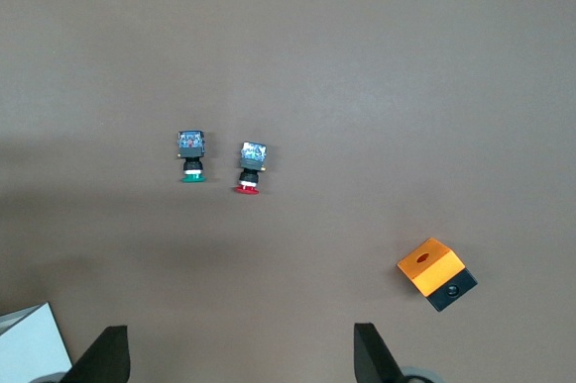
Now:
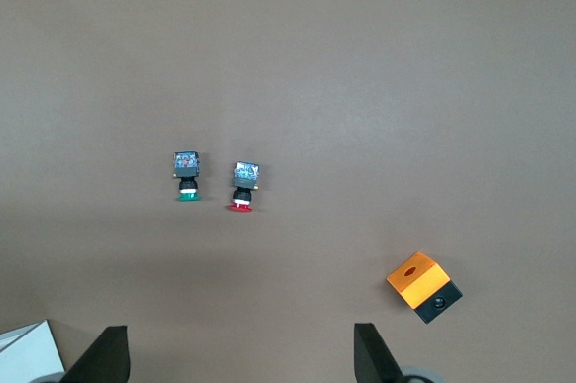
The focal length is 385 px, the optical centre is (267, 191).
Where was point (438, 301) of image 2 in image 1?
[452, 289]
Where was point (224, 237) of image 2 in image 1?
[230, 219]
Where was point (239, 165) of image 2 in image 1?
[246, 145]
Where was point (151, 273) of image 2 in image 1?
[154, 256]
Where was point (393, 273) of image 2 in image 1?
[404, 259]
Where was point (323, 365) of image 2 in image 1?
[330, 352]
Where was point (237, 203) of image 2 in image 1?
[243, 185]
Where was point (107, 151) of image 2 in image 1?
[108, 130]
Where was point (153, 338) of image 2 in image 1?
[156, 322]
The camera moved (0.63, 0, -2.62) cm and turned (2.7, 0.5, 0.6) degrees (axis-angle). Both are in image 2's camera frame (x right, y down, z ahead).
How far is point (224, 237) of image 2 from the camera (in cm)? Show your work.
In image 1: (230, 219)
Lens distortion: small
Without the rotation = (230, 219) rotated by (-2.7, -0.5, -0.6) degrees = (227, 238)
Shift in x = 227 - 224 = 3 px, too small to triangulate
Estimated depth ≈ 64.3 cm
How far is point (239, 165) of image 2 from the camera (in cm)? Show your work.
In image 1: (246, 145)
Lens distortion: small
Without the rotation = (246, 145) rotated by (-2.7, -0.5, -0.6) degrees = (242, 164)
Shift in x = 242 - 239 = 3 px, too small to triangulate
Estimated depth ≈ 60.9 cm
